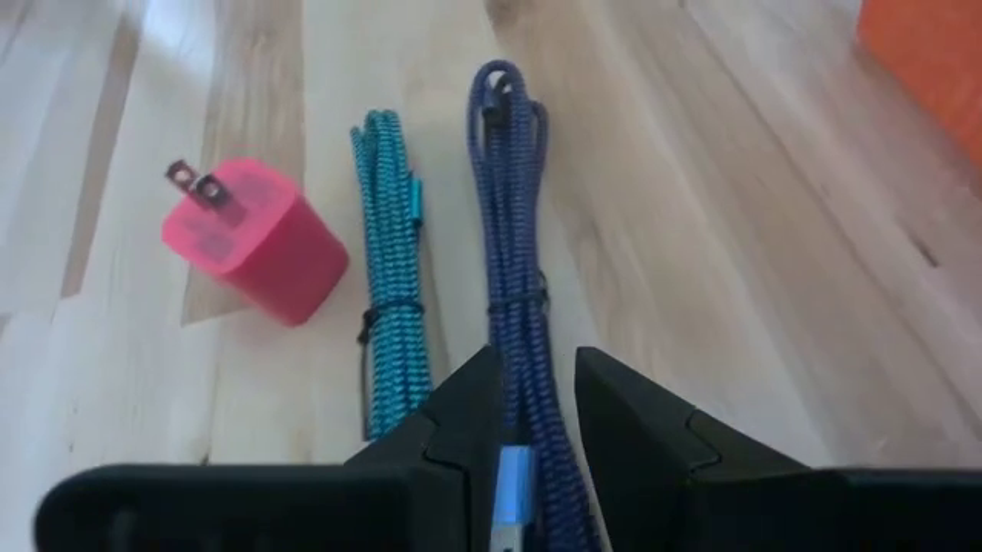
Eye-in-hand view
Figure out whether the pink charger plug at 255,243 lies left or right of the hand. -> Left.
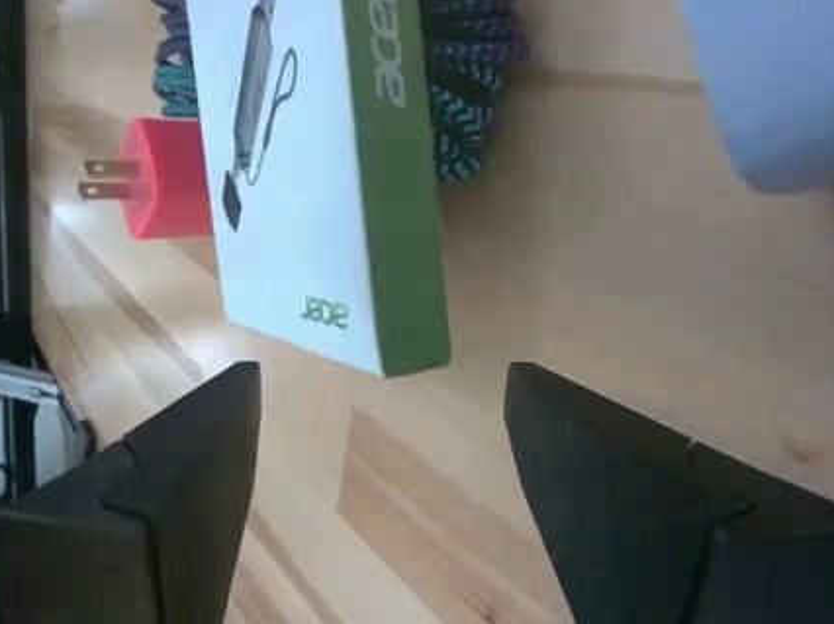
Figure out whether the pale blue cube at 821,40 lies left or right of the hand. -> Right.
